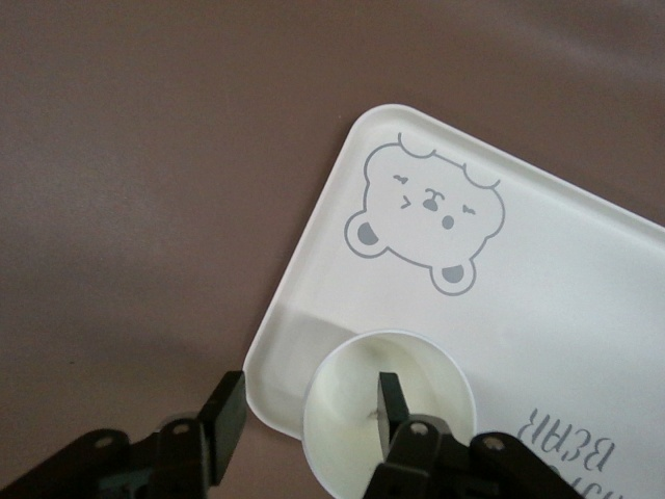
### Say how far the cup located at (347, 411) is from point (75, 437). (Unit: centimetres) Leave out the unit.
16.0

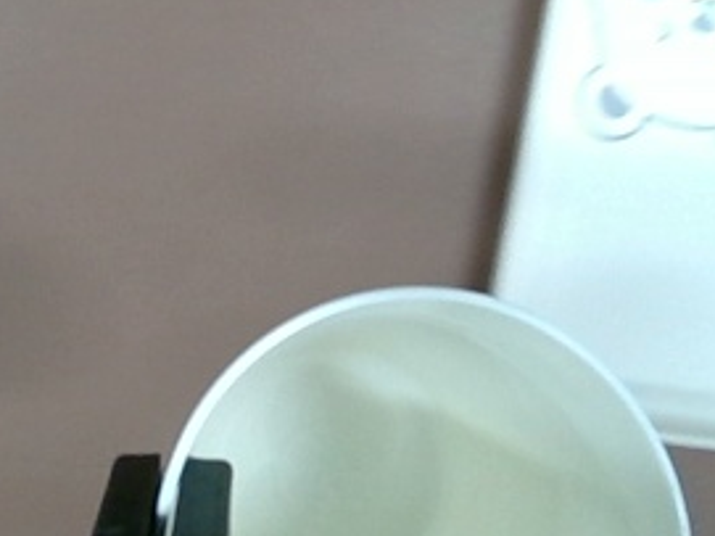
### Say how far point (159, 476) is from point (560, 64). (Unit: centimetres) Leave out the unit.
29.8

